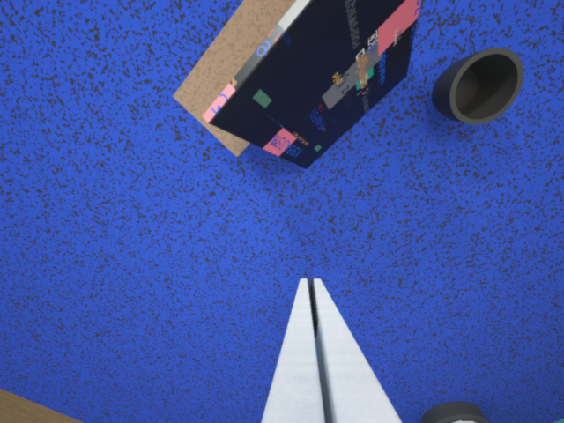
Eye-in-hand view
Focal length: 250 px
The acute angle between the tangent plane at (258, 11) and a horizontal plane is 0°.
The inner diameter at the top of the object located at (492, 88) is 3.9 centimetres.
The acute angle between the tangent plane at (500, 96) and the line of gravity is 4°.
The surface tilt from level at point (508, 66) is 88°.
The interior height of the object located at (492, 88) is 3.1 centimetres.
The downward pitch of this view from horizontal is 66°.
